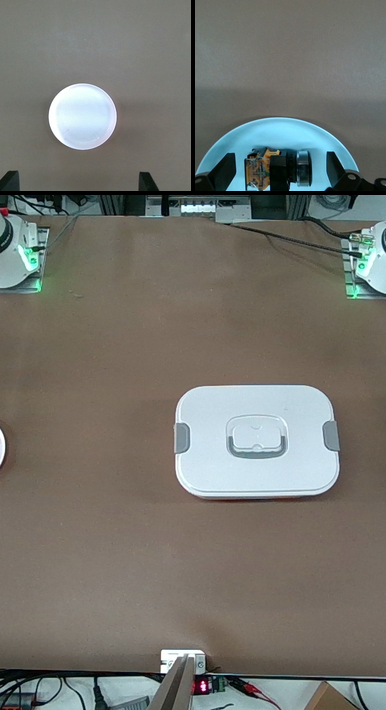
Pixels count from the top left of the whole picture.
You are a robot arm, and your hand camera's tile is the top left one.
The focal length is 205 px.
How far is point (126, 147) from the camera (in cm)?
58.8
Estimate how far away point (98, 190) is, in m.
0.605
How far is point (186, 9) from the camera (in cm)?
53.6
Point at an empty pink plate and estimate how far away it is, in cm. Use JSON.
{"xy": [82, 116], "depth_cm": 56.8}
